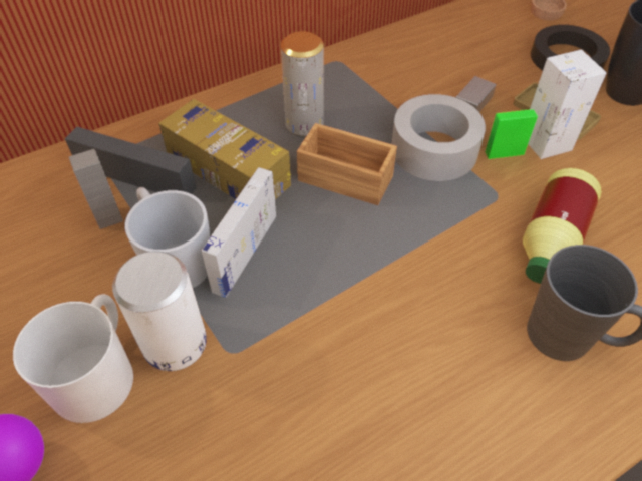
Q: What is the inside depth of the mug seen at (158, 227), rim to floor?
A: 7.9 cm
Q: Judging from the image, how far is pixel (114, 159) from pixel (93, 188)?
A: 7.8 cm
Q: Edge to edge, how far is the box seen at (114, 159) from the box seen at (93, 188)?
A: 3.9 cm
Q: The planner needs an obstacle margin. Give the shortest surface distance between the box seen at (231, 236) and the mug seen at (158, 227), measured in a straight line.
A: 1.0 cm
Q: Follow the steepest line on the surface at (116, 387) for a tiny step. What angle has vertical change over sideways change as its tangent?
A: 88 deg
